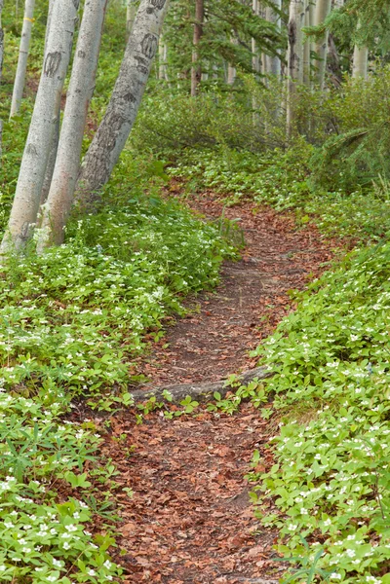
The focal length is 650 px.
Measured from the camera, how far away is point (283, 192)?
11.6m

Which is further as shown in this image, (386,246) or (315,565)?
(386,246)

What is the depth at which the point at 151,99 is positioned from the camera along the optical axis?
56.0 ft

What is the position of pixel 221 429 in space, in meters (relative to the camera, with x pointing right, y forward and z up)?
(0.21, 5.10, -1.09)

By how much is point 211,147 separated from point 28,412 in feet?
36.0

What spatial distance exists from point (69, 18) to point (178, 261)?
2889 millimetres

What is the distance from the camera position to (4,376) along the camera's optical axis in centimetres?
461

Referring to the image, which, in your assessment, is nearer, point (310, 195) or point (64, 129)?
point (64, 129)

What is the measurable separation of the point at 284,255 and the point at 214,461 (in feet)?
16.5

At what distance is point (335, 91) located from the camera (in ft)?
41.5

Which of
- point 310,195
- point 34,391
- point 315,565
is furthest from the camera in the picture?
point 310,195

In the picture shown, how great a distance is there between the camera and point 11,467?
3.71 meters

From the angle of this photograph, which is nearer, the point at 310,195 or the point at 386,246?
the point at 386,246

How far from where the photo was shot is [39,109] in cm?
689

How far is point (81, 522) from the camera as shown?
12.2 feet

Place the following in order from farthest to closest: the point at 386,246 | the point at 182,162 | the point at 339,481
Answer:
the point at 182,162
the point at 386,246
the point at 339,481

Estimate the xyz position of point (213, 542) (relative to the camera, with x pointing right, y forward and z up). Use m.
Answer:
(0.11, 3.88, -1.51)

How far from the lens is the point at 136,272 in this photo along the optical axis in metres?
7.05

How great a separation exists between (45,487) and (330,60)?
1700cm

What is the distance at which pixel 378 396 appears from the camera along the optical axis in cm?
432

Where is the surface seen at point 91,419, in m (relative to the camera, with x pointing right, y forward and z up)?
(-0.78, 4.86, -0.96)

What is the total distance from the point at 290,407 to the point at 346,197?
6360mm

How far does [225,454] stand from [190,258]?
134 inches
